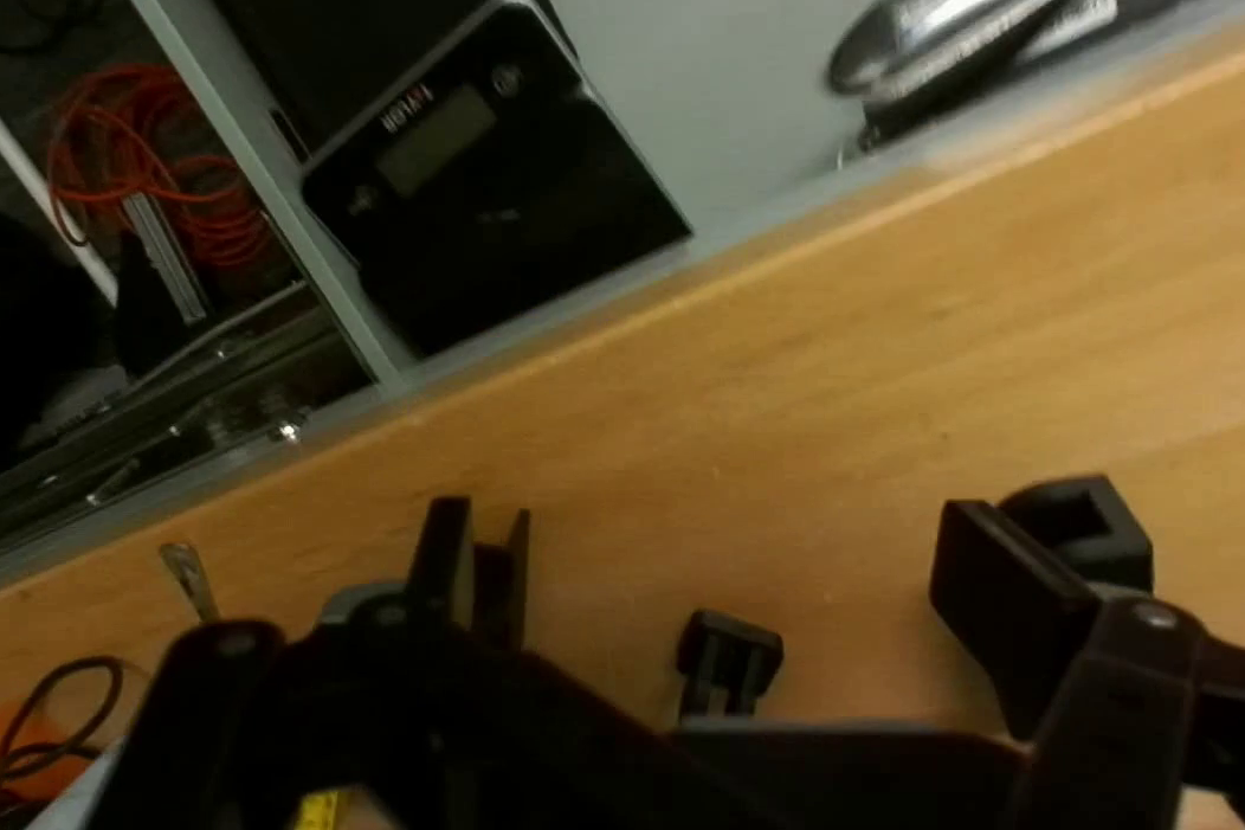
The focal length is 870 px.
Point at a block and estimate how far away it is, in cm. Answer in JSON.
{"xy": [1090, 527], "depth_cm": 27.8}
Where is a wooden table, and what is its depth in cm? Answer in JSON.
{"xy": [824, 368], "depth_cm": 31.1}
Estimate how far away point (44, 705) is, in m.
0.486
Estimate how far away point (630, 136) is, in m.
0.429
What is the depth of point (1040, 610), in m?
0.127
